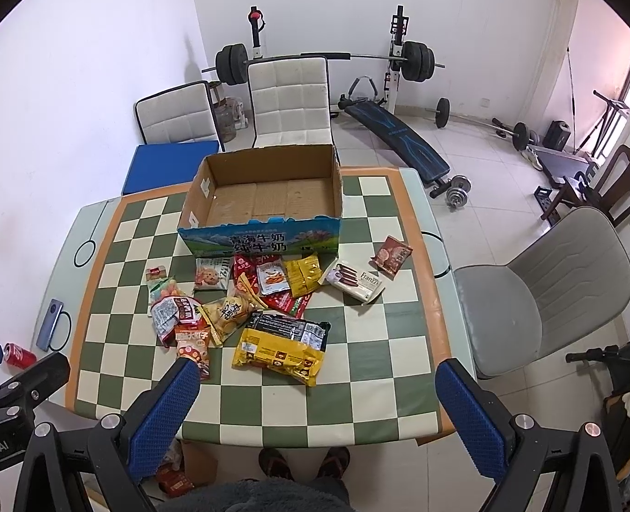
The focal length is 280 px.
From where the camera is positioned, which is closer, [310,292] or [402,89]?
[310,292]

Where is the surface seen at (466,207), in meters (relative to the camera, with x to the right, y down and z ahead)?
(1.068, -0.362, 1.790)

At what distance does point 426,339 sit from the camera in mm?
515

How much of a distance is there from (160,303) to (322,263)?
1.185 feet

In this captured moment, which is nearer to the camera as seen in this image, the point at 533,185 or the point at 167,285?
the point at 167,285

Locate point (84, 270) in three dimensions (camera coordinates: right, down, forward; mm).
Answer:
(-705, 25, 654)

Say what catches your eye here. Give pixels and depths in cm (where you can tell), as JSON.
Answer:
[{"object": "cookie packet", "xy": [211, 274], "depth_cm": 59.5}, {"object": "brown packet", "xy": [390, 256], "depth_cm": 61.2}, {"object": "phone", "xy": [49, 322]}, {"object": "checkered table", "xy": [365, 380], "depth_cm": 47.8}, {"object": "red cola can", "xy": [19, 355]}, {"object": "grey chair", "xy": [545, 288], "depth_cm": 79.8}]

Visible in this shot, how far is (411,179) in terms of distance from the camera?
0.778 meters

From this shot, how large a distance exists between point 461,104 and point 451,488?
3.062 metres

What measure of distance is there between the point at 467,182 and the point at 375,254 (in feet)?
4.963

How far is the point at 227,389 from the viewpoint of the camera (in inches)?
18.65

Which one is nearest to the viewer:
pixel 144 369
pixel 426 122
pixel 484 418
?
pixel 484 418

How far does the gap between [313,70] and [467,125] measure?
206.9cm

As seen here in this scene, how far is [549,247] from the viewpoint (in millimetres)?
766

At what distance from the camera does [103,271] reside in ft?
2.109

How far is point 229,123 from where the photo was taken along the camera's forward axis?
223.7 centimetres

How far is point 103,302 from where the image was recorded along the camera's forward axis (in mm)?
588

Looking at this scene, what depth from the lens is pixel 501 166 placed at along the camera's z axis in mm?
2116
